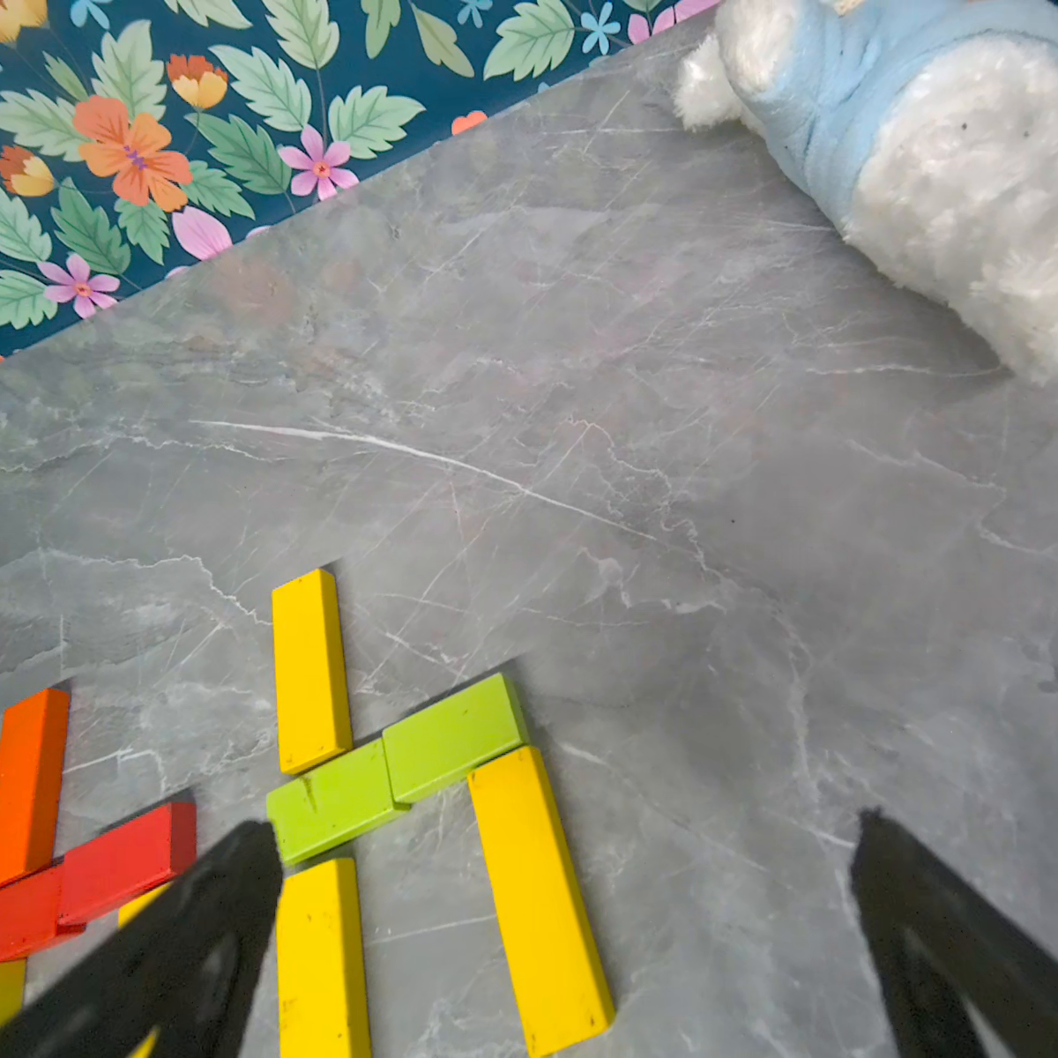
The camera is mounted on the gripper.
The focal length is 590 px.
The physical width of the green bar located at (466,729) comes out to 3.1 centimetres.
At full length, the green bar located at (466,729) measures close to 6.2 centimetres.
Of the pair the orange bar located at (38,721) and the green bar located at (466,729), the one farther out is the orange bar.
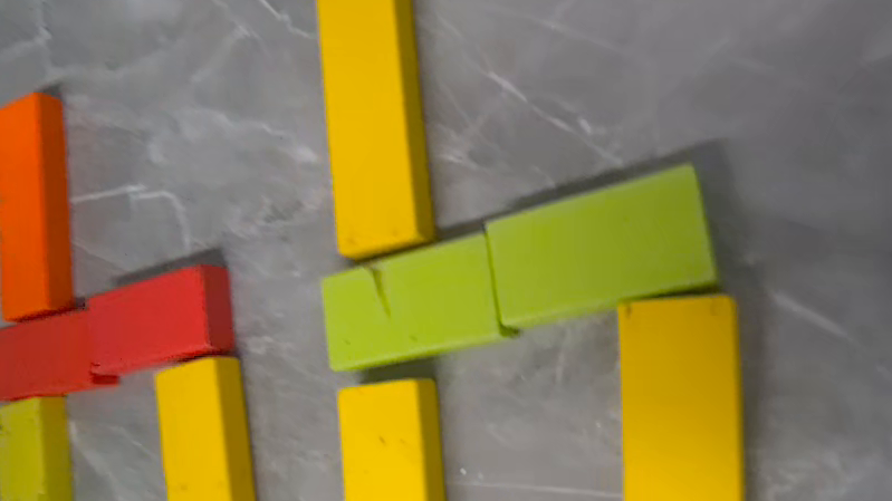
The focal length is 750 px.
Of the pair the outer yellow bar located at (205,451) and the orange bar located at (27,125), the one farther out is the orange bar.
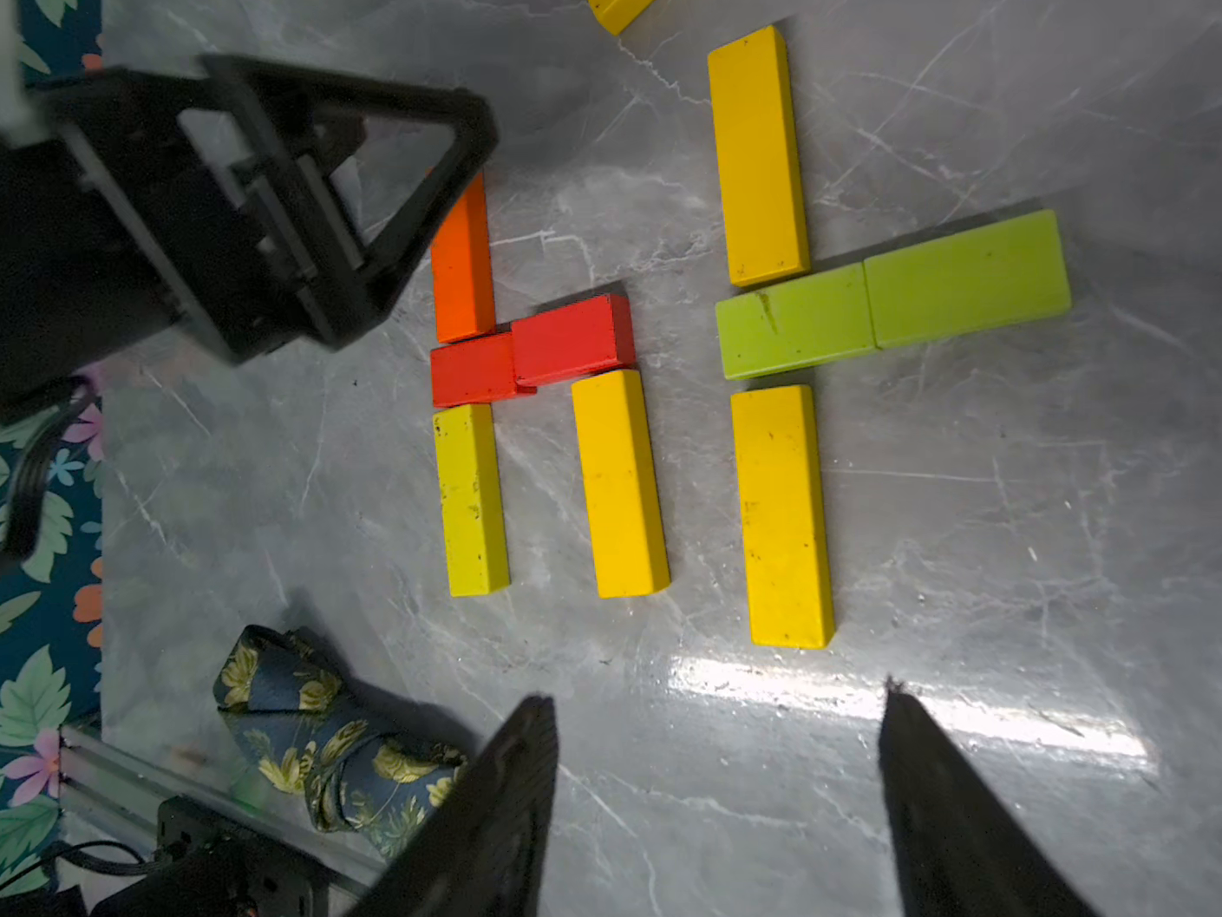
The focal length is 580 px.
Of the pair the yellow block located at (614,439) and the orange bar located at (463,291), the one farther out is the orange bar.
